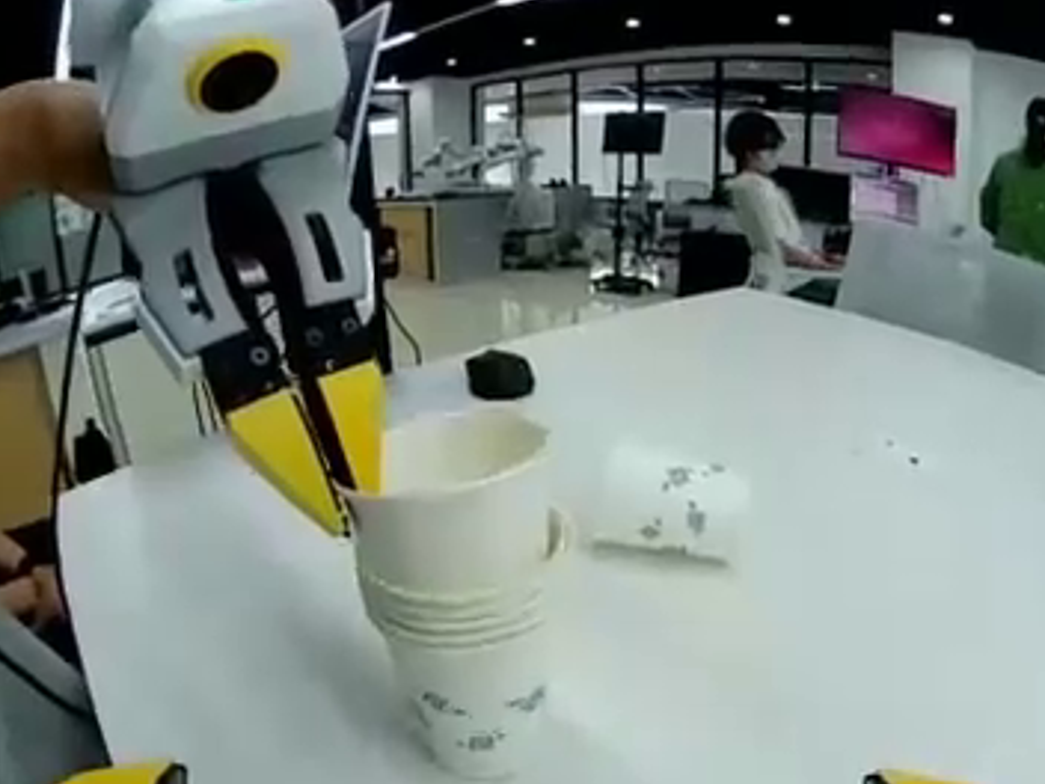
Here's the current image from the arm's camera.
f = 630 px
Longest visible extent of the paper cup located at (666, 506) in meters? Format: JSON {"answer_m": 0.081}
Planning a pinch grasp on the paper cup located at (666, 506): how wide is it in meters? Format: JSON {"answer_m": 0.052}
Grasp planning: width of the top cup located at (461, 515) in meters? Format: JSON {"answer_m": 0.057}
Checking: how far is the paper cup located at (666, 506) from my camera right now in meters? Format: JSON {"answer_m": 0.338}
